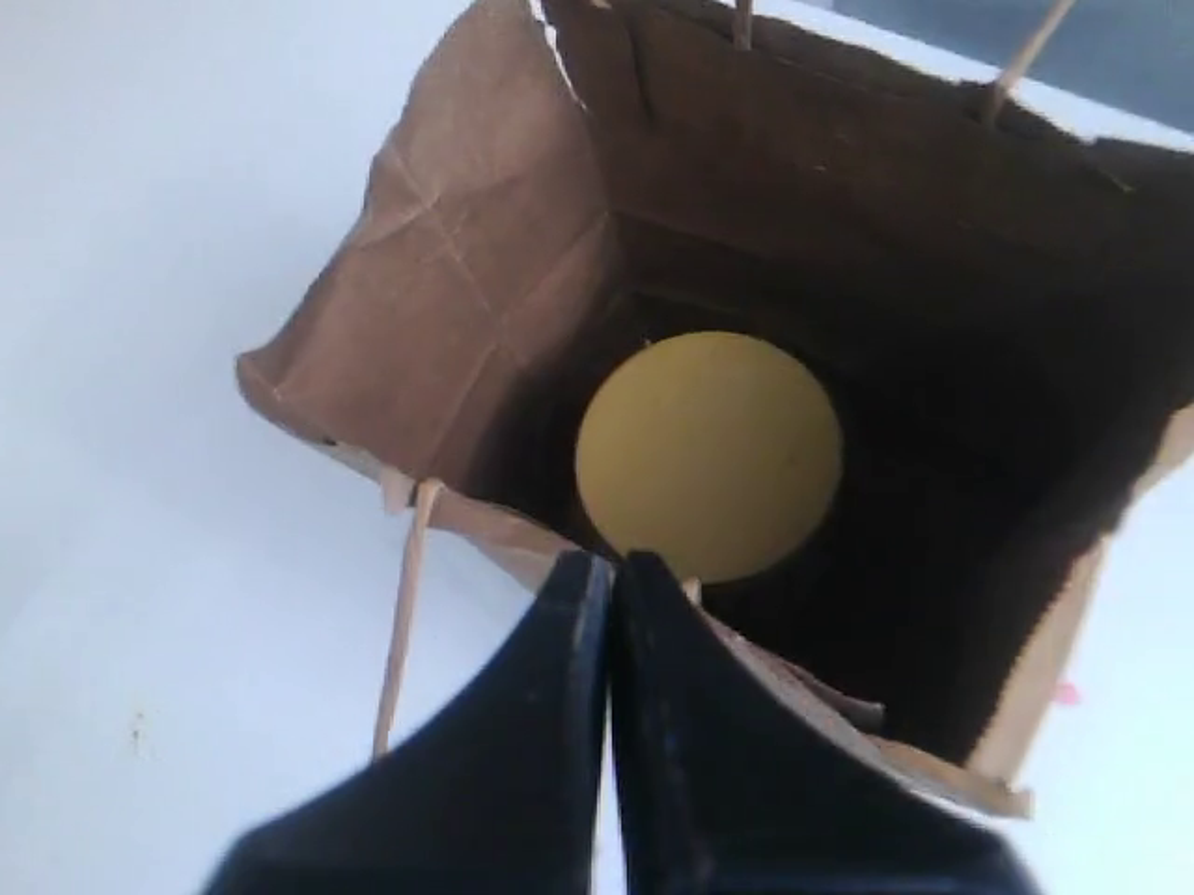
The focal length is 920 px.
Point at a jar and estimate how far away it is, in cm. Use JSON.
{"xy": [709, 483], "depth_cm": 30.6}
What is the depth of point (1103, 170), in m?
0.22
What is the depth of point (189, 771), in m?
0.48
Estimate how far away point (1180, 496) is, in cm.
43.3
